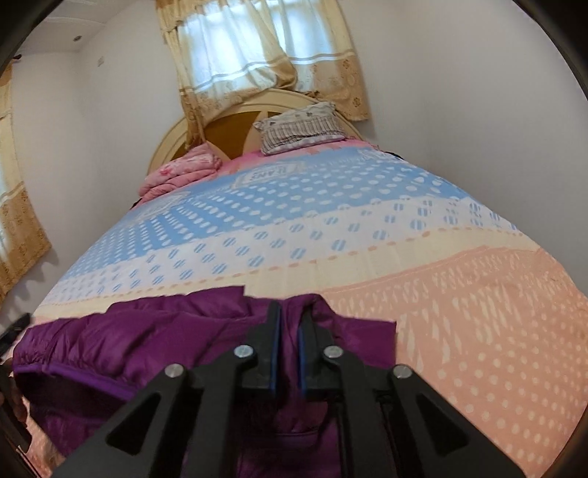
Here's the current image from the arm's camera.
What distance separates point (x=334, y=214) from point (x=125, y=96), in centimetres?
226.8 centimetres
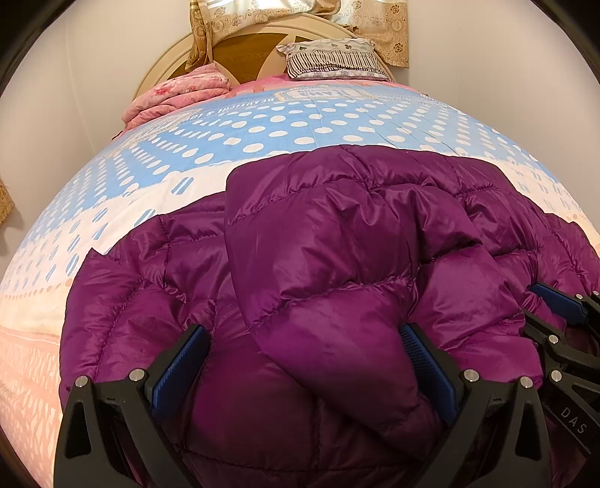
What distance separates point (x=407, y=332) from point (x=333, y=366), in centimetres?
4.0 centimetres
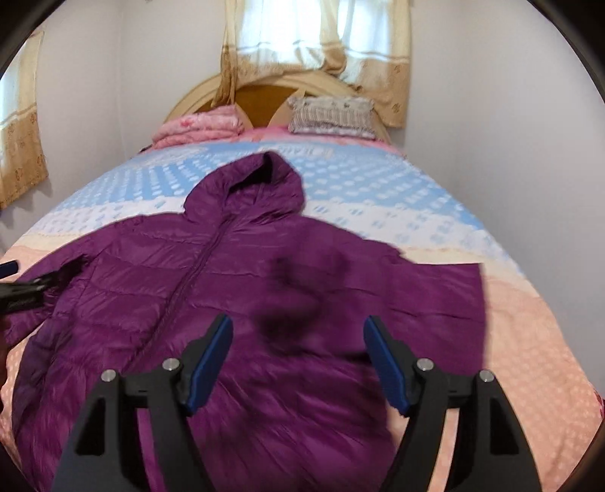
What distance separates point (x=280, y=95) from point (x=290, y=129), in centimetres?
38.5 centimetres
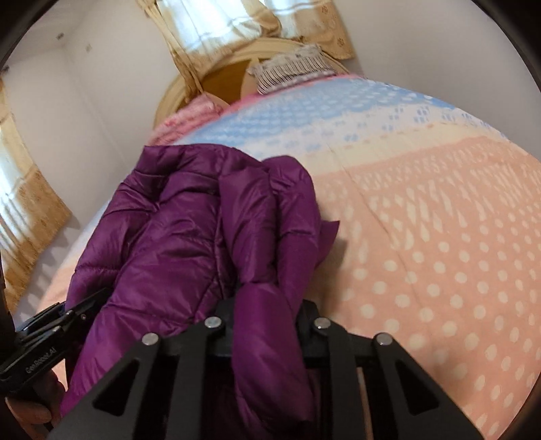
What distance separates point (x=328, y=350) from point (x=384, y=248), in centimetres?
11.1 centimetres
